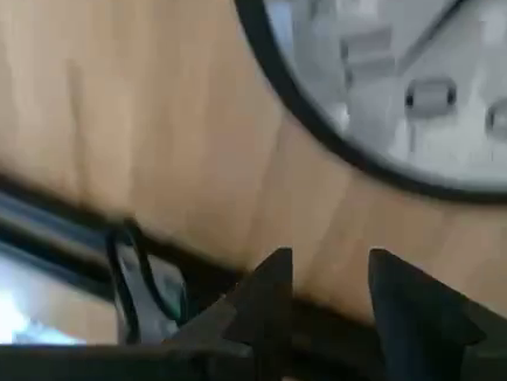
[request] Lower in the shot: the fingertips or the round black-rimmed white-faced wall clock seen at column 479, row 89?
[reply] the fingertips
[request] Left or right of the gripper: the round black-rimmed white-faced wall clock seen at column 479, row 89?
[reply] right
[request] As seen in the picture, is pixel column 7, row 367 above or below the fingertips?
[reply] below
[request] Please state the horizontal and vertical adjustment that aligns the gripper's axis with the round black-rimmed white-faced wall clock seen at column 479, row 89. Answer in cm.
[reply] 7.5 cm right / 4.3 cm up
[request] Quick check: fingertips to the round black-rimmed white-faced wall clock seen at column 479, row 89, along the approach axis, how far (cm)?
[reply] about 8.5 cm
